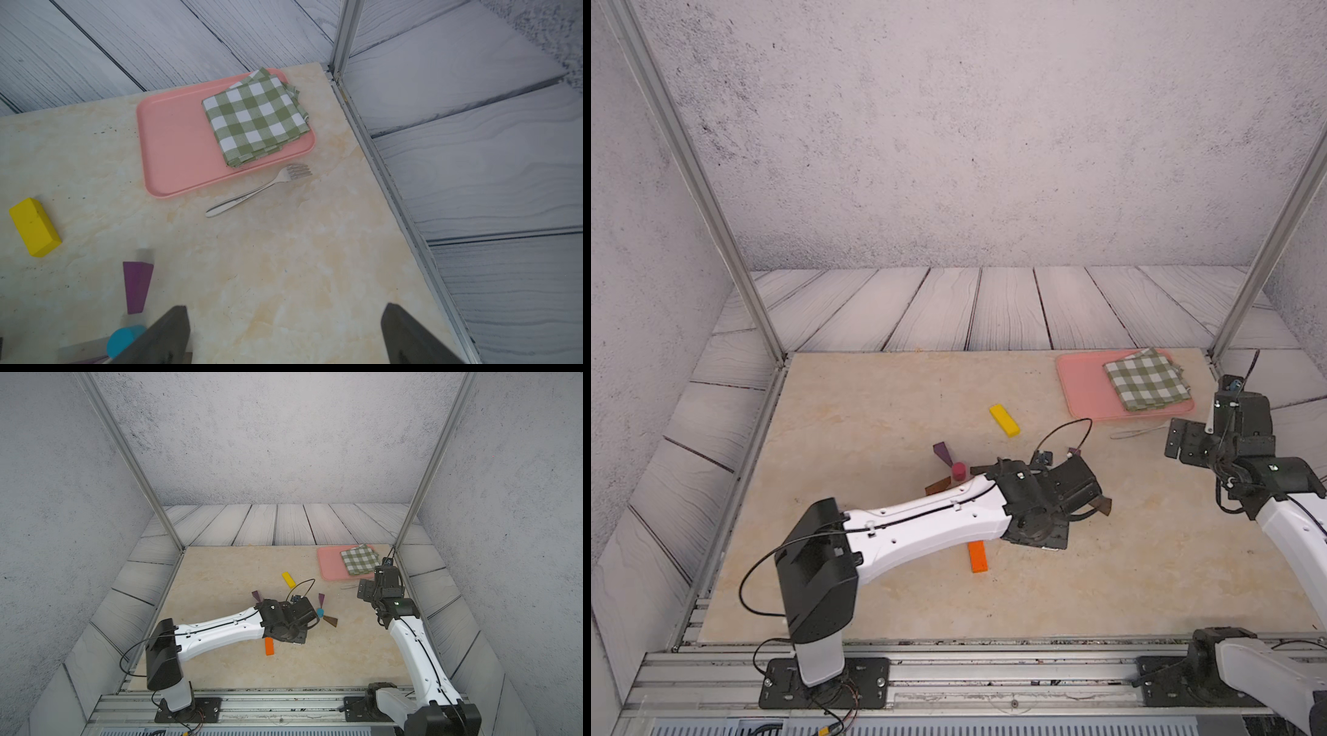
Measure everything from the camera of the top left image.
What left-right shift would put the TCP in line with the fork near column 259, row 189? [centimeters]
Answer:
Left by 5.1 centimeters.
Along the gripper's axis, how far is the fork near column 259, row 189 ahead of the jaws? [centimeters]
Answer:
25.1 centimeters.
